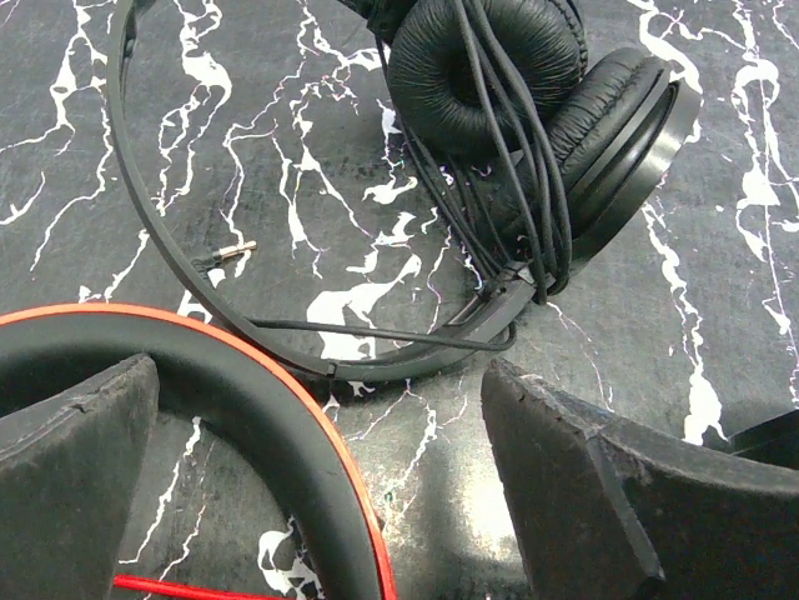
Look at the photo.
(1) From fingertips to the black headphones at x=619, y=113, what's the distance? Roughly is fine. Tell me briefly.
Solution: Something like 112 millimetres.
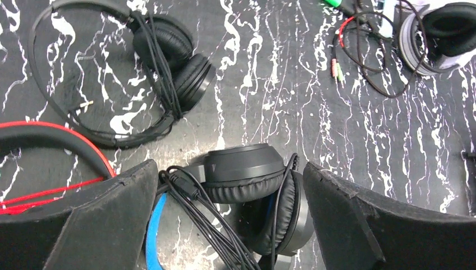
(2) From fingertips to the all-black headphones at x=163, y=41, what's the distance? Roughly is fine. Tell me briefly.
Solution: Something like 181 millimetres.
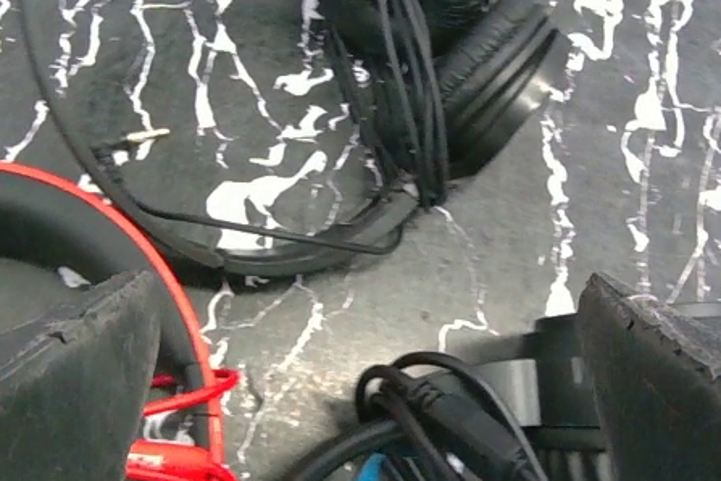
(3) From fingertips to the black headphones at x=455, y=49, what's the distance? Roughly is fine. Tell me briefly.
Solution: Something like 107 millimetres.
